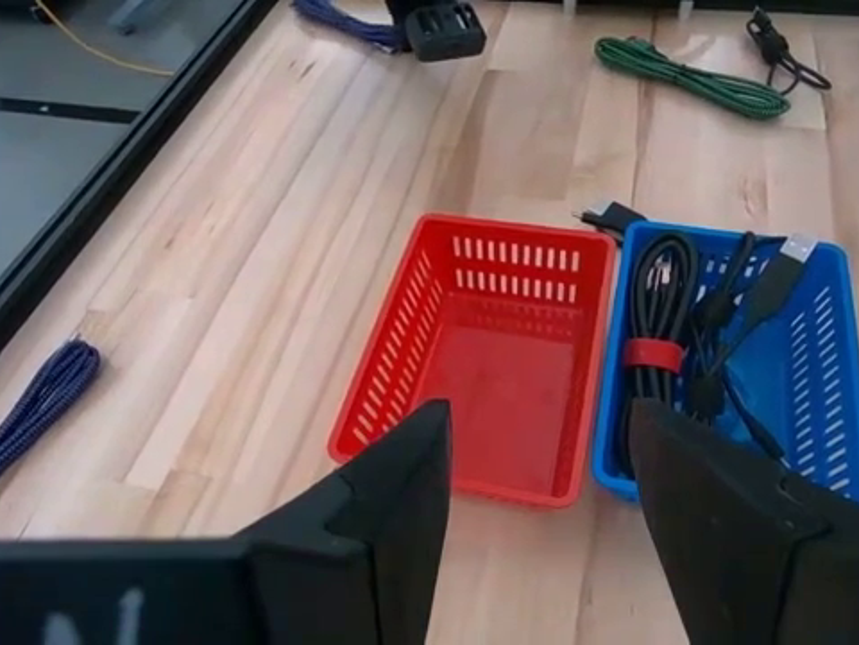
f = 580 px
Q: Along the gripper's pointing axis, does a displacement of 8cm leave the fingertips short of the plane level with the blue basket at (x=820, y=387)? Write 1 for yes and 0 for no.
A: 1
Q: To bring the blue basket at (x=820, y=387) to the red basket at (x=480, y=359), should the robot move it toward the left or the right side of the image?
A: left
